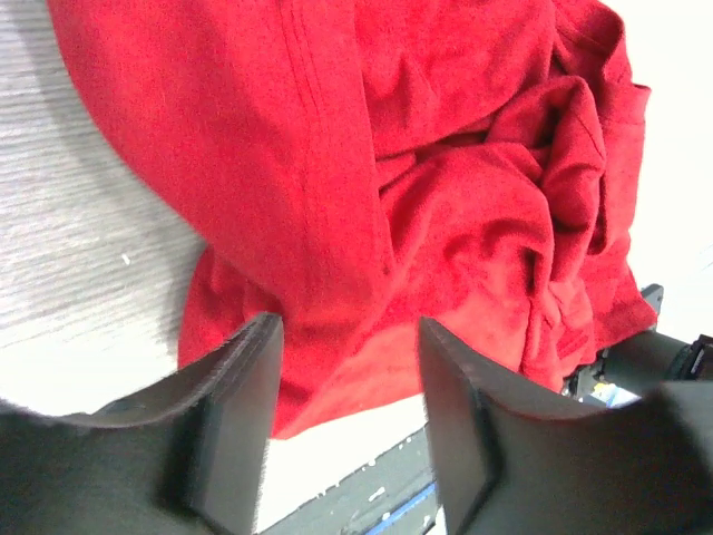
In the gripper's forward direction, the gap from the tips to the red fabric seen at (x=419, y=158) measures 3.5 inches.
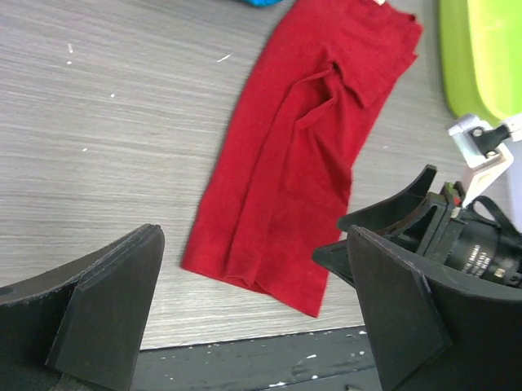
In the gripper's forward direction, the gap from the tips to the red fabric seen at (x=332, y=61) measures 15.8 inches.
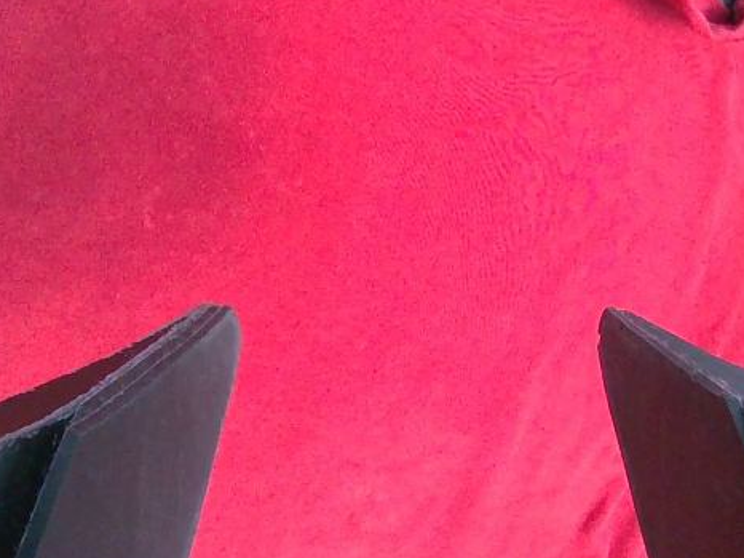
In the gripper's forward direction, the gap from the tips to the red fabric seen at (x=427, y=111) measures 4.6 inches.
